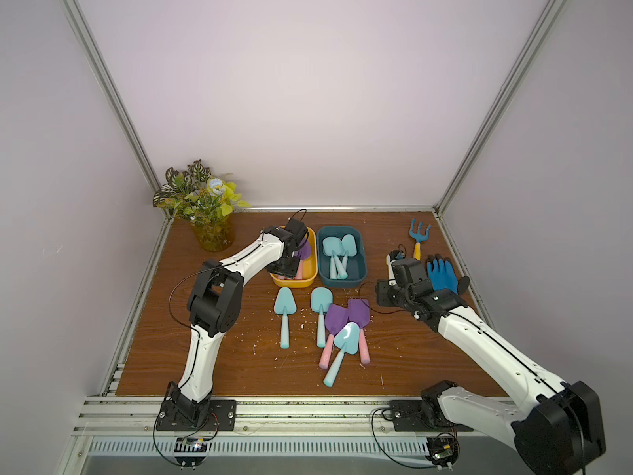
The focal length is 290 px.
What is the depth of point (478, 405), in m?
0.55
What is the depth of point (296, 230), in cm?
80.6
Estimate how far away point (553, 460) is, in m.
0.39
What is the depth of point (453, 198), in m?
1.18
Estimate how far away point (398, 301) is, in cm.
68.6
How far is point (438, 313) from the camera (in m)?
0.54
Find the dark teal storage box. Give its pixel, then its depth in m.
(357, 268), 1.027 m
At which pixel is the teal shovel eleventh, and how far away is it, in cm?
(348, 241), 108.9 cm
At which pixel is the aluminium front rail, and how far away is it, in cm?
(275, 417), 76.5 cm
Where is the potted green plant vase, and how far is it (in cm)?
(209, 203), 99.0 cm
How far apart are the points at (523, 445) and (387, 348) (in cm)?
43.6
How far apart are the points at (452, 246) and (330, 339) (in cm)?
67.4
